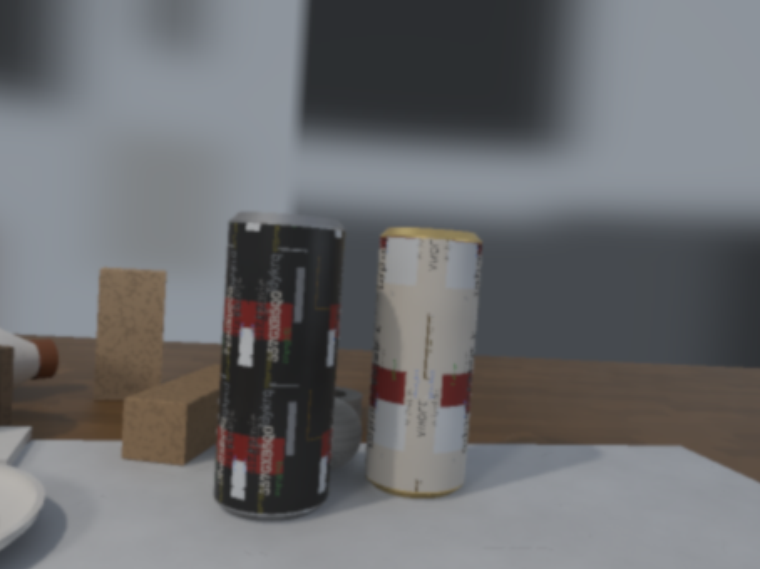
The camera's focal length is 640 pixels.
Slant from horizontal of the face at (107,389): 90 deg
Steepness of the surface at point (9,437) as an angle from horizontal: 1 deg
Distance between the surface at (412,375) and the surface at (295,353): 6.5 cm
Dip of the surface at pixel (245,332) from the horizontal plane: 90 deg
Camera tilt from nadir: 88 deg
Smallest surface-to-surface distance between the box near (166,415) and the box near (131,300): 5.5 cm
